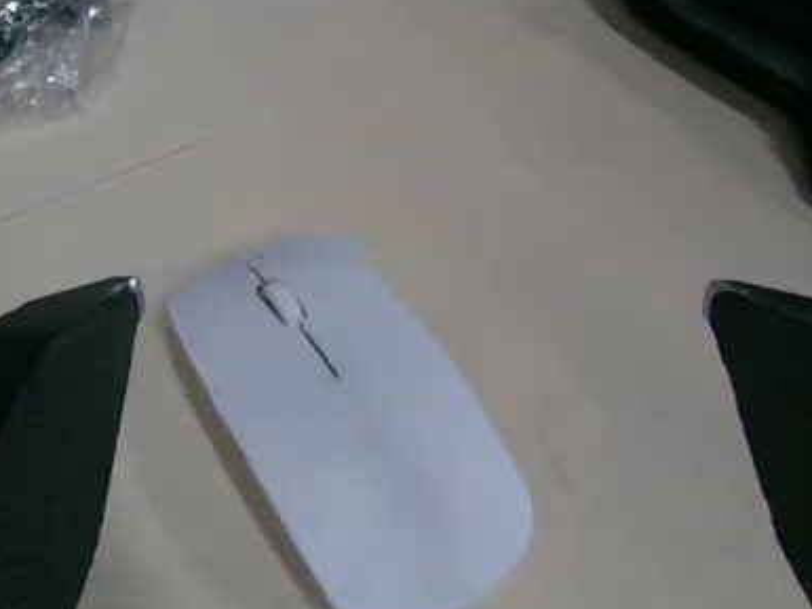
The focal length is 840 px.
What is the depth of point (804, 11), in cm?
29.7
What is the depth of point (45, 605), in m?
0.071
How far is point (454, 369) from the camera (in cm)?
21.9
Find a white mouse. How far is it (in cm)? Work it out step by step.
Pixel: (378, 458)
Endpoints: (261, 485), (459, 372)
Size in pixels = √((459 − 261)² + (485 − 372)²) = 228 px
True size ≈ 5.8 cm
Distance from the camera = focal length × true size ÷ size in pixels = 840 × 5.8 ÷ 228 = 21.4 cm
